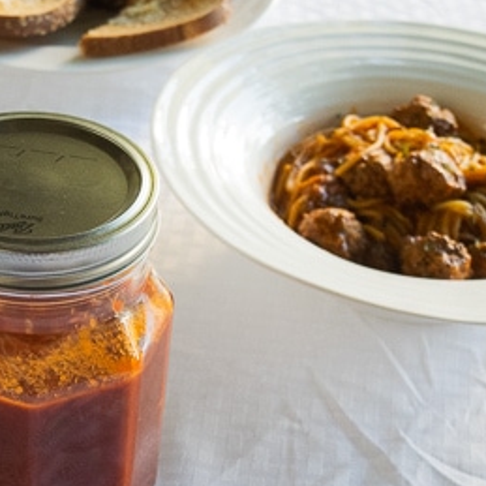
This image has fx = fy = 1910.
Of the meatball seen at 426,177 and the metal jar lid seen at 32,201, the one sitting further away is the meatball.
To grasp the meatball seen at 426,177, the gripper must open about 3.2 cm.
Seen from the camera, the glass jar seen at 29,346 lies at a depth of 67.1 cm.
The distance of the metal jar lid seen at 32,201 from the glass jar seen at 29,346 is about 5.3 cm.
